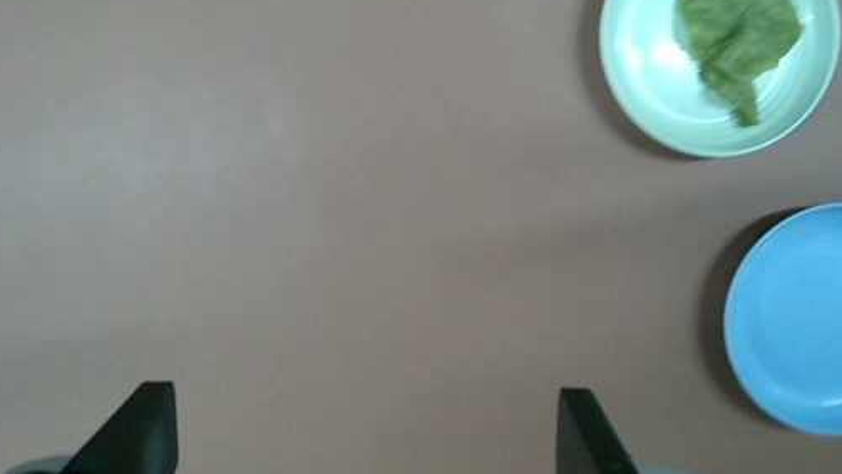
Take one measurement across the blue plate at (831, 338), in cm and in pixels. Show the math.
Physical size ≈ 19.6 cm
Edges: (831, 205), (831, 436)
Apparent size = 436 - 205 = 231 px
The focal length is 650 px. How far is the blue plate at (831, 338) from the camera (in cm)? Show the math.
Distance = focal length * physical size / apparent size = 650 * 19.6 / 231 = 55.2 cm
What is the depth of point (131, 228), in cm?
55.3
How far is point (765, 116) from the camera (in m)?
0.550
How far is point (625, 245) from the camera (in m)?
0.564
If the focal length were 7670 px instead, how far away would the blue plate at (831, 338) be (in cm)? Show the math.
Distance = focal length * physical size / apparent size = 7670 * 19.6 / 231 = 650.8 cm
